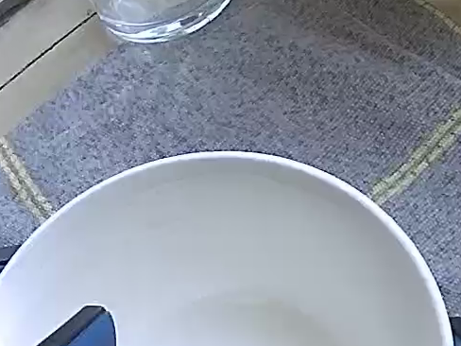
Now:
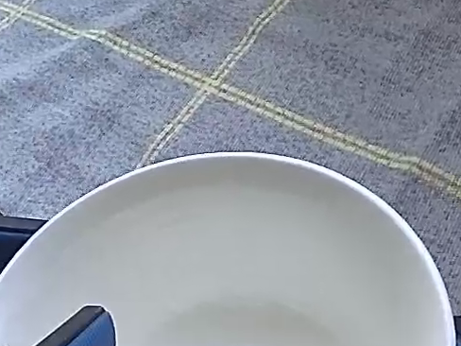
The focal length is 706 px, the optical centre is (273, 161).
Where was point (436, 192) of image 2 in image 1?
out of view
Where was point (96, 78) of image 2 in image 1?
out of view
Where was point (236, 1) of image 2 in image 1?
out of view
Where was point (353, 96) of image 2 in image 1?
out of view
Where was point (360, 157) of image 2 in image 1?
out of view
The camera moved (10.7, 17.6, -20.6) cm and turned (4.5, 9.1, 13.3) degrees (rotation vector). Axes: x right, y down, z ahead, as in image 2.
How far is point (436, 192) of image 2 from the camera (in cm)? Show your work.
In image 1: out of view, so can't triangulate
Depth by eye ~ 27.4 cm
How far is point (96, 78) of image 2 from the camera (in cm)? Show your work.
In image 1: out of view, so can't triangulate
Depth by eye ~ 34.6 cm
